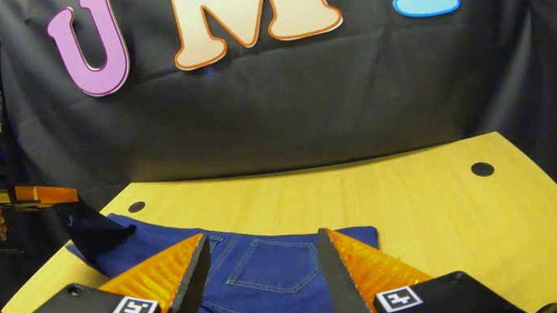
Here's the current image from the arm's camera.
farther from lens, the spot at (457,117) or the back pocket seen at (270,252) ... The spot at (457,117)
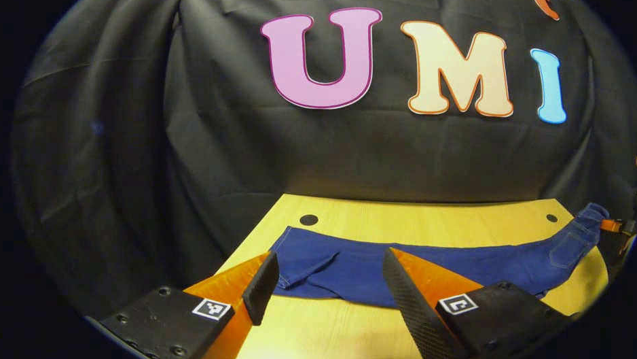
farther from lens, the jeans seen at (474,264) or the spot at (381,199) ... The spot at (381,199)
